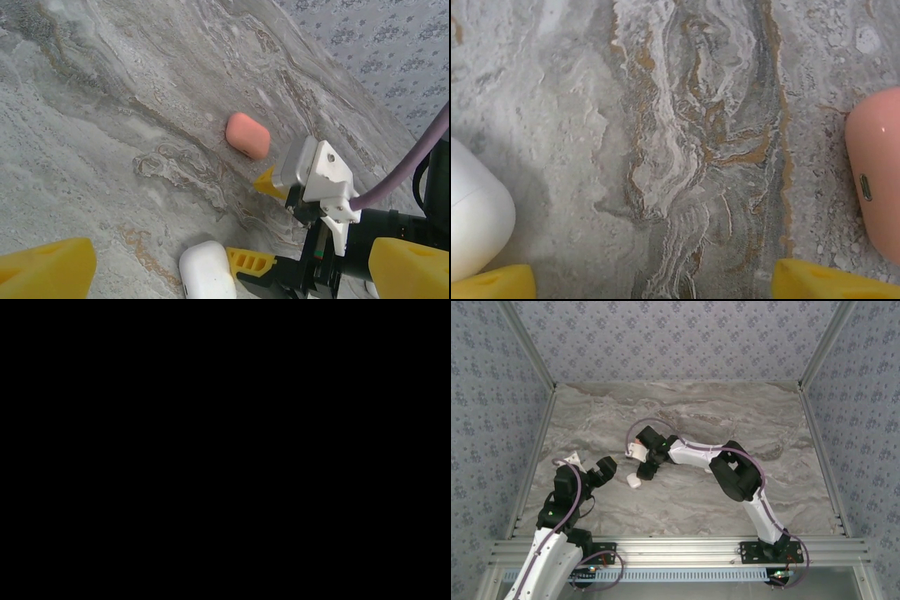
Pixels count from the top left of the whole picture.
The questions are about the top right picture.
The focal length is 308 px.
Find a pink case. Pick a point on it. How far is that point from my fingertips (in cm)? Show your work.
Where the fingertips would meet: at (653, 276), depth: about 9.3 cm
Pink case: at (878, 176), depth: about 9.5 cm
Forward = object depth - fingertip depth = 9.5 - 9.3 = 0.2 cm
Right of the fingertips: about 7.0 cm
Down from the fingertips: about -3.0 cm
Straight-line distance = sqrt(forward^2 + right^2 + down^2) = sqrt(0.2^2 + 7.0^2 + (-3.0)^2) = 7.6 cm
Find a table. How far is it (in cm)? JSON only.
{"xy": [656, 129], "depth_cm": 10.4}
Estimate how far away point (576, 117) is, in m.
0.102
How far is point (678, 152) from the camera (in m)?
0.104
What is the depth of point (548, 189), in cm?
9.9
